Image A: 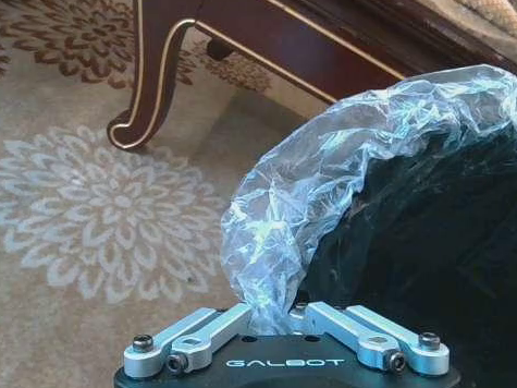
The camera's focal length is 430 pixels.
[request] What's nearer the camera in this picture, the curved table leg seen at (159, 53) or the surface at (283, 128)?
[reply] the curved table leg seen at (159, 53)
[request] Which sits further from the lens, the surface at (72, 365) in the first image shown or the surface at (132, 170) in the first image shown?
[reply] the surface at (132, 170) in the first image shown
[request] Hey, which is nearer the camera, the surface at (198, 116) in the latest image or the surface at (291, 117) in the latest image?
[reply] the surface at (198, 116) in the latest image
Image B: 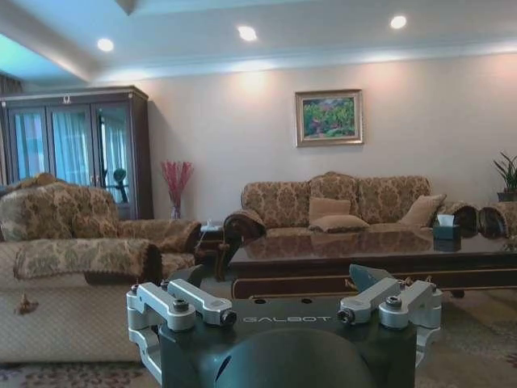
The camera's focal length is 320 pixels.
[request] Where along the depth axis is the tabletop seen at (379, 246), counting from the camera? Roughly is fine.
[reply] 76 inches
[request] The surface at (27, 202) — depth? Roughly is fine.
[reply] 66 inches
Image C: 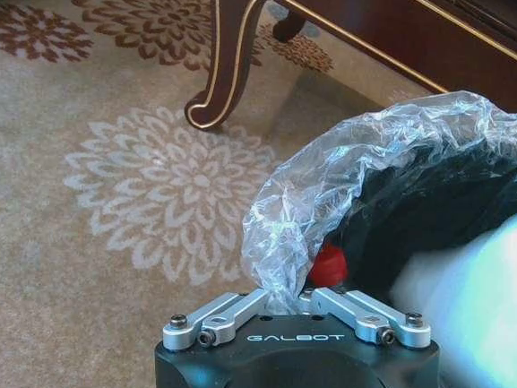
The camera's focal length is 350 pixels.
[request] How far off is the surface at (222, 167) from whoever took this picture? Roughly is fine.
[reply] 29 inches
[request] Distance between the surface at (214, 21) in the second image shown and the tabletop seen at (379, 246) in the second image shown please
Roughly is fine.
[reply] 103 inches
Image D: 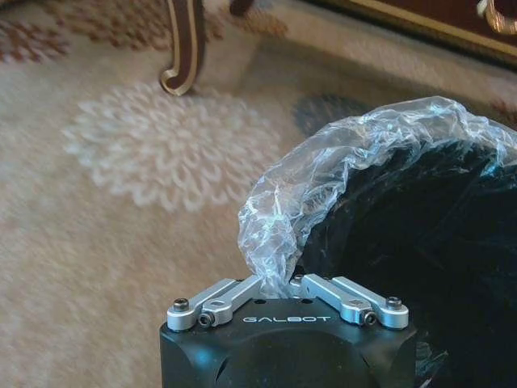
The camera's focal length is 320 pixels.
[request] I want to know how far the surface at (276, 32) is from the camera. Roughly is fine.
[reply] 51 inches
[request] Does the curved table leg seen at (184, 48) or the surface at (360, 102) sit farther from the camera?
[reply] the surface at (360, 102)
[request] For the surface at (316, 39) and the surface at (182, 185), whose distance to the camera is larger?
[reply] the surface at (316, 39)
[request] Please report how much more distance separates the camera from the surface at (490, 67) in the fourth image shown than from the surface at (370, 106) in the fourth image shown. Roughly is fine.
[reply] 27 inches
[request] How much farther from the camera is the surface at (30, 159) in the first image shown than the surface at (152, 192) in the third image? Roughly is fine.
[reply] 6 inches
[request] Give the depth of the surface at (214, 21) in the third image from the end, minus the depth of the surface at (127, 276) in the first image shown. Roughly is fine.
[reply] 95 inches
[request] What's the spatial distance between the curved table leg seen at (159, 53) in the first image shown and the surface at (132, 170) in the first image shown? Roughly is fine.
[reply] 9 inches
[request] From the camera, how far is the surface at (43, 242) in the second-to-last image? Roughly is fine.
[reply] 19 inches
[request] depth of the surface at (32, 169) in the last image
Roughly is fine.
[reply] 21 inches
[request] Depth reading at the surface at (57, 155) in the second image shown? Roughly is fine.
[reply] 144 inches
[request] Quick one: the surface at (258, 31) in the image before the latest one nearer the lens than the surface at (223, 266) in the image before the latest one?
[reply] no
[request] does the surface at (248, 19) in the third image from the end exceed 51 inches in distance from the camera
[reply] yes
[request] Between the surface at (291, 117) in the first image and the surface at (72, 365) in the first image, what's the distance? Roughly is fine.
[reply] 42 inches
